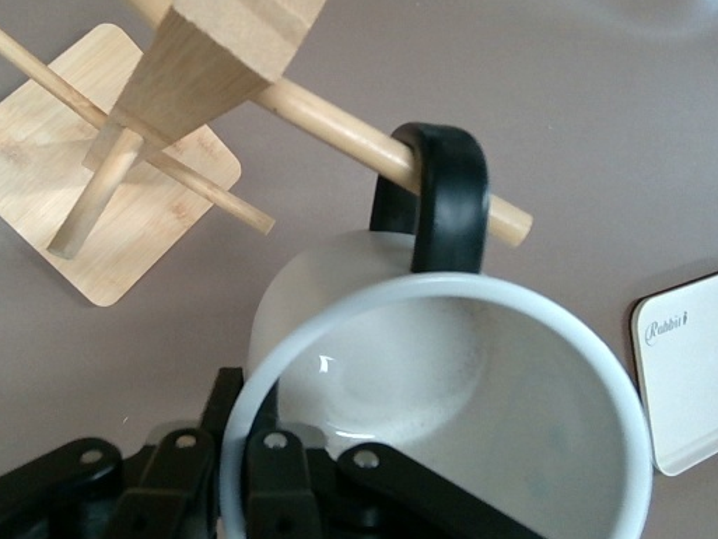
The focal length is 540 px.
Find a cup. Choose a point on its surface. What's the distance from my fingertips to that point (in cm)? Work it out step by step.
Where the fingertips would meet: at (244, 418), depth ≈ 16.4 cm
Cup: at (444, 364), depth ≈ 17.3 cm
Forward = object depth - fingertip depth = 17.3 - 16.4 = 0.9 cm
Right of the fingertips ≈ 6.3 cm
Down from the fingertips ≈ -1.4 cm
Straight-line distance = sqrt(forward^2 + right^2 + down^2) = sqrt(0.9^2 + 6.3^2 + (-1.4)^2) = 6.5 cm
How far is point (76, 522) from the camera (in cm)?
10.7
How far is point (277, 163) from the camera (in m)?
0.480
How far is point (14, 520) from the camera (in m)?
0.095
